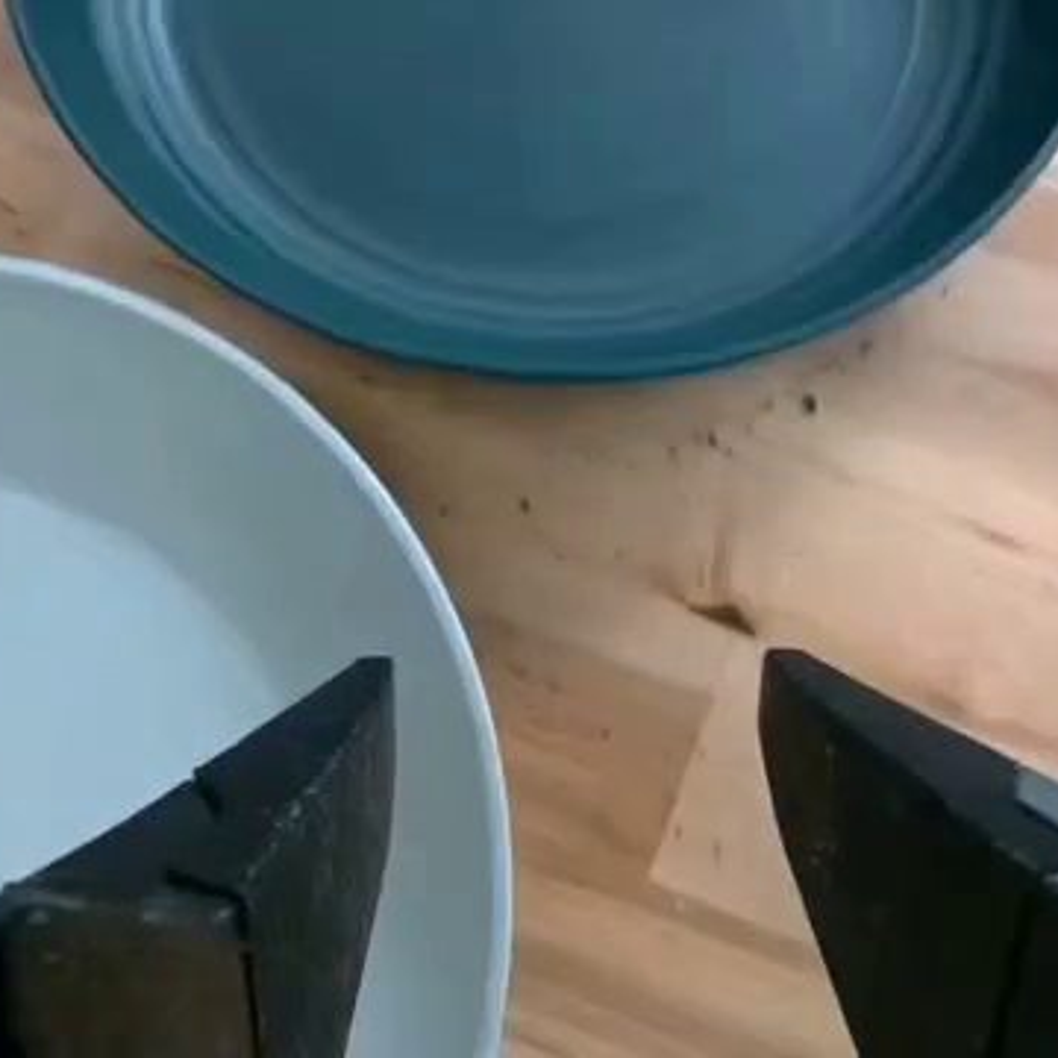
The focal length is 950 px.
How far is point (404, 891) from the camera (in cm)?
15.1
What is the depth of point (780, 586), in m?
0.17
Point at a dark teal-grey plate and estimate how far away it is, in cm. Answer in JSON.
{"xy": [548, 189], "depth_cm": 18.2}
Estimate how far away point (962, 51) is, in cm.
18.1
